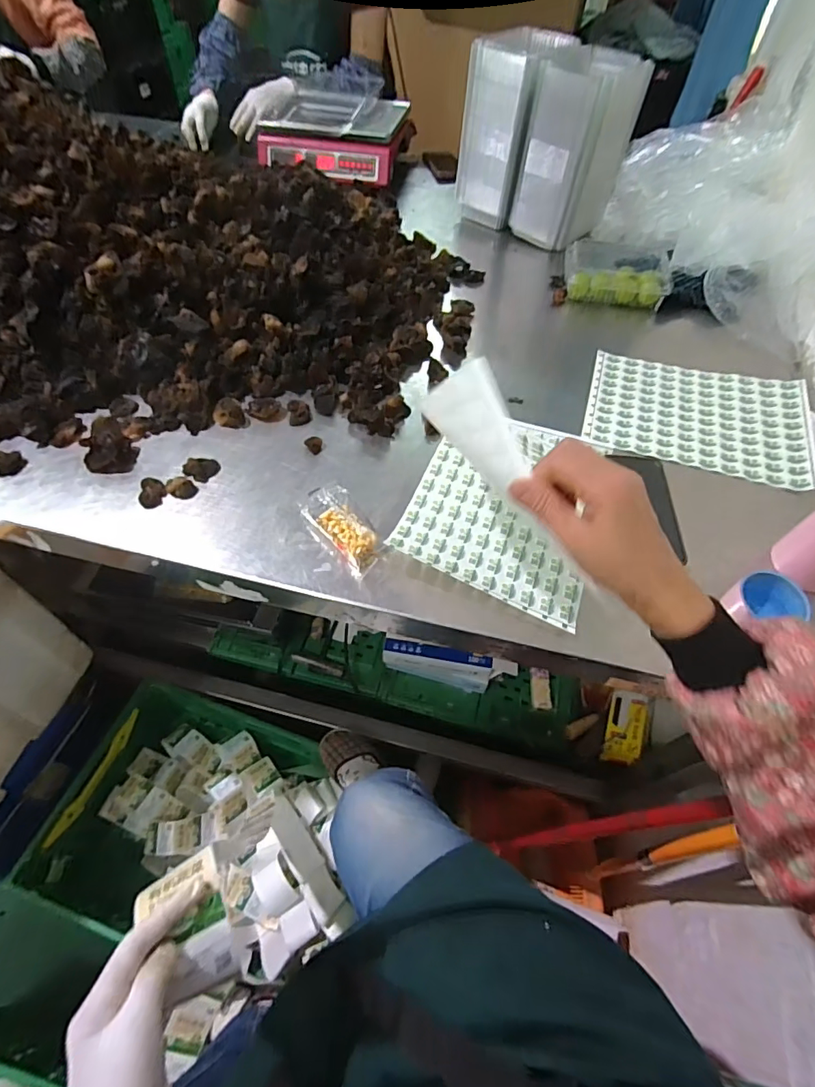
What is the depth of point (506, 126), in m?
0.881
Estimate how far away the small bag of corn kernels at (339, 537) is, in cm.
54.3
